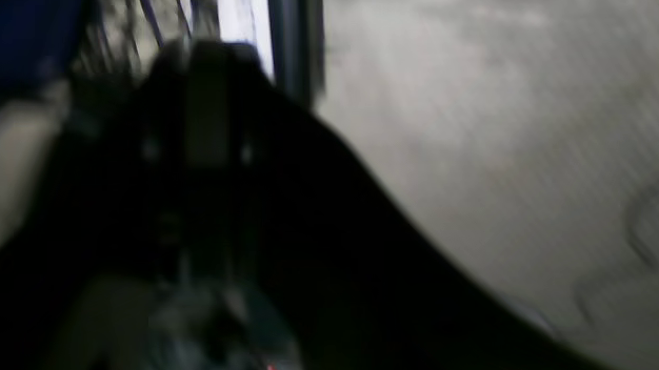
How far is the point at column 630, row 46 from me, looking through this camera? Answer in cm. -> ~64.0 cm
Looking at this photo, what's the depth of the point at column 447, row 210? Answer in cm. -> ~79.0 cm
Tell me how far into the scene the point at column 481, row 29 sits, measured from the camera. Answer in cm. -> ~64.6 cm
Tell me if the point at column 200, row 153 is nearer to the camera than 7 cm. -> no
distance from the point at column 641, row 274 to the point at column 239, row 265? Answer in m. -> ~0.810 m
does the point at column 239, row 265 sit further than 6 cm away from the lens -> yes
